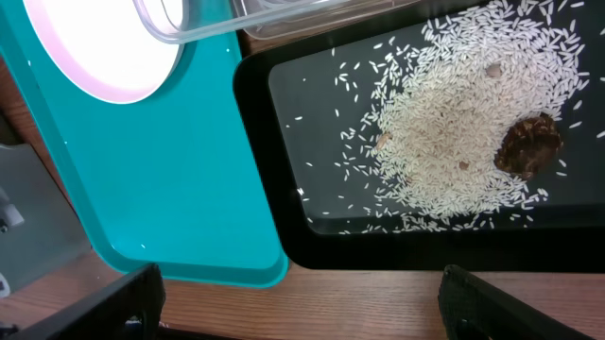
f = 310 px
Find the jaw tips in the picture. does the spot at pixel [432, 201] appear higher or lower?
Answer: higher
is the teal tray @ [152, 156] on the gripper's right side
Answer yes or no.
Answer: no
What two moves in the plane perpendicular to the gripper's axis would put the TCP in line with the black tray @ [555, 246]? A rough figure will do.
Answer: right: 19 centimeters and down: 7 centimeters
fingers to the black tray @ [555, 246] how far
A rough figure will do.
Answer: 23 centimeters
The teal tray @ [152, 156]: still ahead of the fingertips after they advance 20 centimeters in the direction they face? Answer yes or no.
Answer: yes
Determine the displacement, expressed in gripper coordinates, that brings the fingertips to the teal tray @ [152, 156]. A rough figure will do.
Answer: left: 17 centimeters, down: 6 centimeters and forward: 25 centimeters
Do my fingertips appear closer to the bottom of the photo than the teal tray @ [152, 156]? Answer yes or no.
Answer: yes
